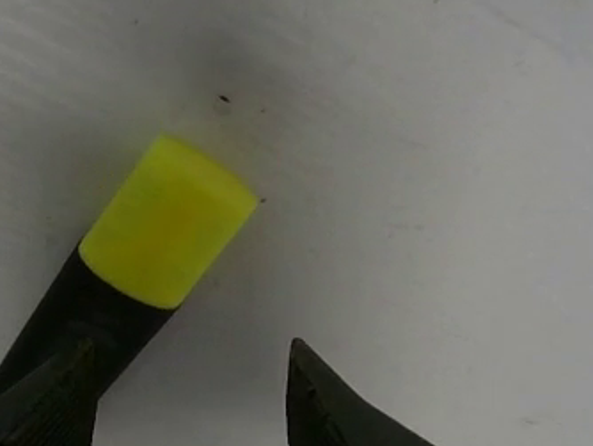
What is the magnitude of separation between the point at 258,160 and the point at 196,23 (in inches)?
1.26

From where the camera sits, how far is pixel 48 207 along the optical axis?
0.155 metres

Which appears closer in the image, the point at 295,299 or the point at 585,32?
the point at 585,32

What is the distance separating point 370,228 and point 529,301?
0.157 ft

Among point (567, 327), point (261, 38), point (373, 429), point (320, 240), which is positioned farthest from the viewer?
point (567, 327)

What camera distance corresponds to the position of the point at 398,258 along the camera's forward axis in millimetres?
171

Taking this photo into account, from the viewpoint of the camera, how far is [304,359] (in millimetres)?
132

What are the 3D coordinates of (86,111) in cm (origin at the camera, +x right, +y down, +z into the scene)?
(-4.4, -2.4, 14.5)

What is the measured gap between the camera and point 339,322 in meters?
0.179

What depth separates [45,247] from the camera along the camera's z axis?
6.29 inches

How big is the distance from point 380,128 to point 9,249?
0.295 feet

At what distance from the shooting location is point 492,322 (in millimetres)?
184

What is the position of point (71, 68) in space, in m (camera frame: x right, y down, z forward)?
(-0.046, -0.032, 0.141)

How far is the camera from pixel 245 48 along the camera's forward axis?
0.468 ft

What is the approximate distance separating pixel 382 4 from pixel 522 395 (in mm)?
116

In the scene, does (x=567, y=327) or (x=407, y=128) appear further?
(x=567, y=327)

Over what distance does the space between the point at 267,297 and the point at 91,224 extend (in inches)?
1.83

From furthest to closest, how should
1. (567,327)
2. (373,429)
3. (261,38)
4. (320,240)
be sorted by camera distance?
(567,327) → (320,240) → (261,38) → (373,429)

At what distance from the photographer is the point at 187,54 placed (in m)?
0.142

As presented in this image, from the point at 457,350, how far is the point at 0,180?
0.401ft

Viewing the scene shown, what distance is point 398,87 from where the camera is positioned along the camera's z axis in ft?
0.493

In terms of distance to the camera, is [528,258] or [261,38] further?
[528,258]

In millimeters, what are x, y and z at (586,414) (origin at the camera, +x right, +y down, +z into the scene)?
(82, 55, 204)
